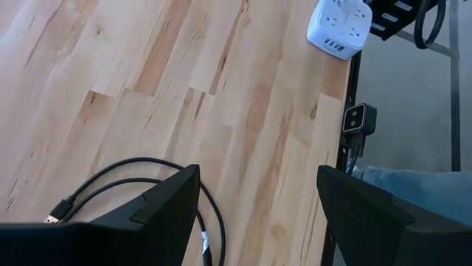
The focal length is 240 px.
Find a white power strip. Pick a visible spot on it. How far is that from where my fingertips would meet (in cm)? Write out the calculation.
Where the fingertips would meet: at (259, 176), depth ≈ 11.0 cm
White power strip: at (338, 30), depth ≈ 42.0 cm
Forward = object depth − fingertip depth = 42.0 − 11.0 = 31.0 cm
Right of the fingertips ≈ 16.8 cm
Down from the fingertips ≈ -20.3 cm
Distance = √(forward² + right² + down²) = √(31.0² + 16.8² + (-20.3)²) = 40.7 cm
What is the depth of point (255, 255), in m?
0.347
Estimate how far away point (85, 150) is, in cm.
32.4
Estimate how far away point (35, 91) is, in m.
0.325
